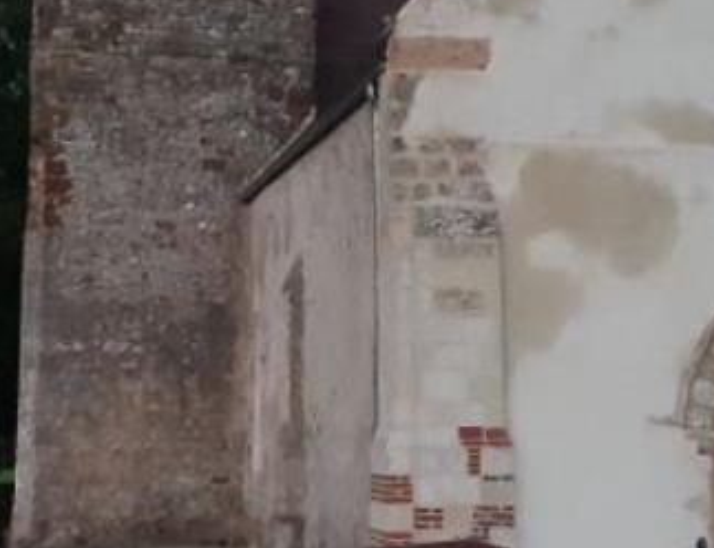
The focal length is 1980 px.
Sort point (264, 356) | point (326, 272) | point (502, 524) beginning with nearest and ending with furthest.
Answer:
point (502, 524), point (326, 272), point (264, 356)

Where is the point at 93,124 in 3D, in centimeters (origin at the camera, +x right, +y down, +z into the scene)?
(-344, -195, 2576)

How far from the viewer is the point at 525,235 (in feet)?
54.9

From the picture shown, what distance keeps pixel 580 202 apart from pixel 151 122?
33.5ft

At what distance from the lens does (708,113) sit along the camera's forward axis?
56.3 feet

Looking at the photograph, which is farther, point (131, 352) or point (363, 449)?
point (131, 352)

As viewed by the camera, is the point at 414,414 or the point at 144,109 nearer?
the point at 414,414

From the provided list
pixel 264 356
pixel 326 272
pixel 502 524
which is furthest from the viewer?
pixel 264 356

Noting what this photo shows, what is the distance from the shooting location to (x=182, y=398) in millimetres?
25593

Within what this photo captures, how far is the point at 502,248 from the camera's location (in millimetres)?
16632

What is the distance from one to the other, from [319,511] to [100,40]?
28.2 feet

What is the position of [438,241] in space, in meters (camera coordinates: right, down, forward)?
(0.68, -0.27, 16.46)

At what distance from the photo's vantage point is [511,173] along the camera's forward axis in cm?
1677

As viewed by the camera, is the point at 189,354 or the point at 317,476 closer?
the point at 317,476

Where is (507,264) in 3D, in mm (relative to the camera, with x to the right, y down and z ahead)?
(1261, -85, 16673)

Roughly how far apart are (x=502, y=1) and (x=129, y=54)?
1010 cm

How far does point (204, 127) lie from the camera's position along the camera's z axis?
84.9 feet

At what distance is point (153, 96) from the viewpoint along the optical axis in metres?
25.9

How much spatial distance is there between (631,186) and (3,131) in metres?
25.6

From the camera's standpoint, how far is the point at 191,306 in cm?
2563

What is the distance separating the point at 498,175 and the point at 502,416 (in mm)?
2027

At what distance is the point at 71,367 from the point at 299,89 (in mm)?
4699

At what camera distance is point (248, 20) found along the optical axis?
85.5 ft
